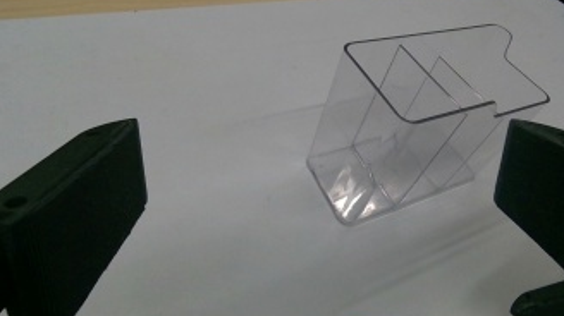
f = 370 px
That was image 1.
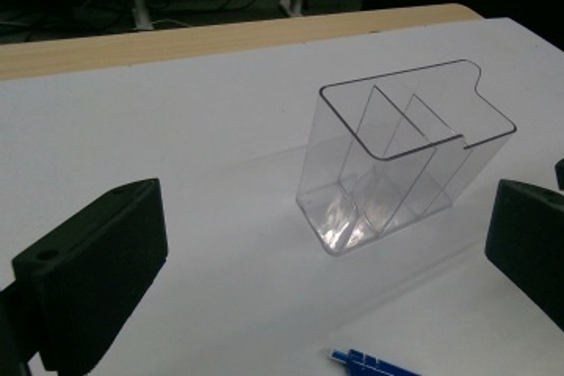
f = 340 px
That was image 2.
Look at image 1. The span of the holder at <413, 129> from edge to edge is 14.9 cm.
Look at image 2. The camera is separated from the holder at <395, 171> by 17.7 cm.
